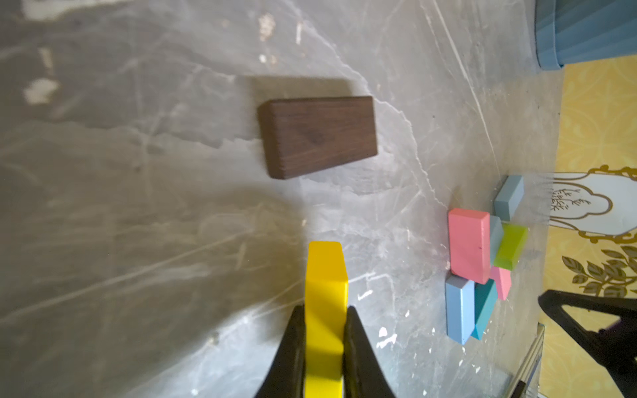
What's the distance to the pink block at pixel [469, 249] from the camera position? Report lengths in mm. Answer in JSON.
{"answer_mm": 200}
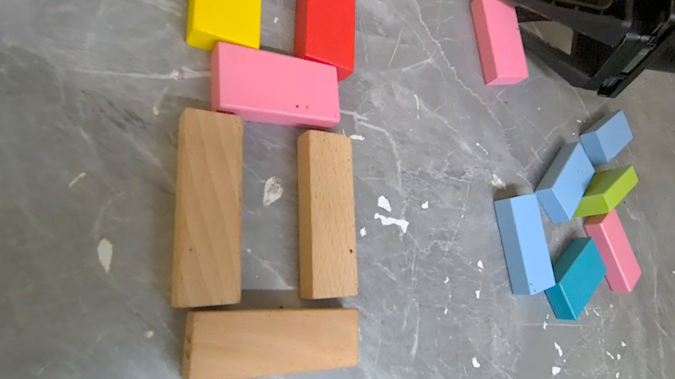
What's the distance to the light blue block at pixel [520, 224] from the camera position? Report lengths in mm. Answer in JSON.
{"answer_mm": 276}
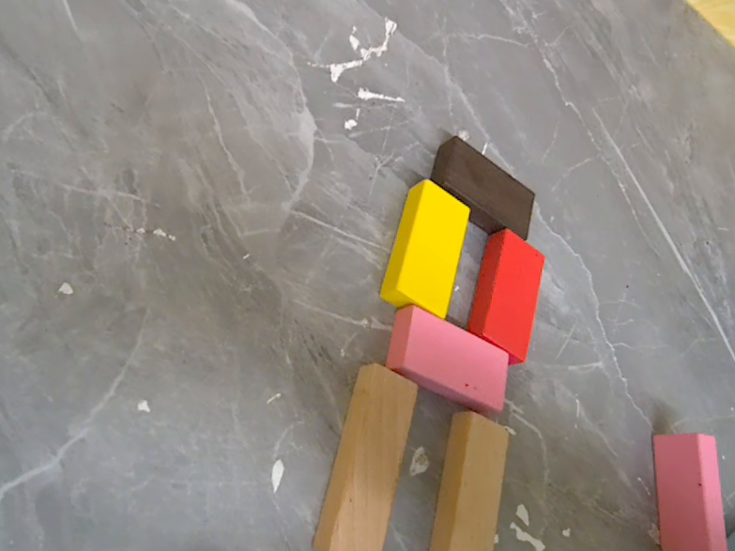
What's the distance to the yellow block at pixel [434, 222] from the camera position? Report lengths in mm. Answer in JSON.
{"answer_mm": 310}
